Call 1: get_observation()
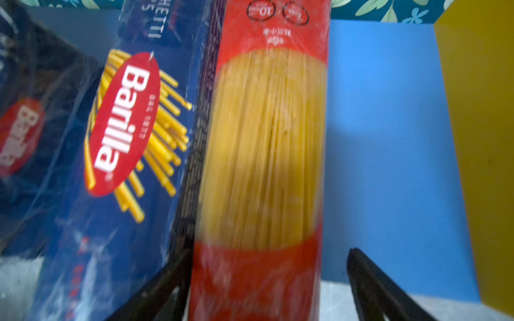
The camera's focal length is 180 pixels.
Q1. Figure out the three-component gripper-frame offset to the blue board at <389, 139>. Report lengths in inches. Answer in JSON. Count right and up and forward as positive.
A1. {"right_in": 3.4, "up_in": 1.6, "forward_in": 2.1}

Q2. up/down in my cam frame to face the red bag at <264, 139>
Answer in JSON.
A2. {"result": "up"}

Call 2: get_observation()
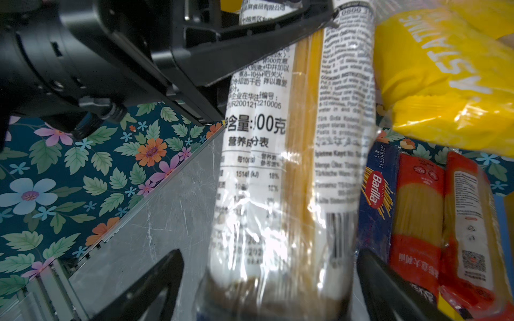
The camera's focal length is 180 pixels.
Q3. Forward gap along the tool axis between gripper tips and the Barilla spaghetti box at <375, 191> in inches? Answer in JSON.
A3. {"result_in": 8.1}

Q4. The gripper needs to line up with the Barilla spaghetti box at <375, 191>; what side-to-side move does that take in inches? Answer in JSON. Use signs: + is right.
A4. {"right_in": 7.9}

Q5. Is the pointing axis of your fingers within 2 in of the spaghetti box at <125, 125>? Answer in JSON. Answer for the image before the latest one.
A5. {"result": false}

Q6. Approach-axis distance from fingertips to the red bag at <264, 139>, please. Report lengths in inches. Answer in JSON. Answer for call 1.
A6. {"result_in": 1.3}

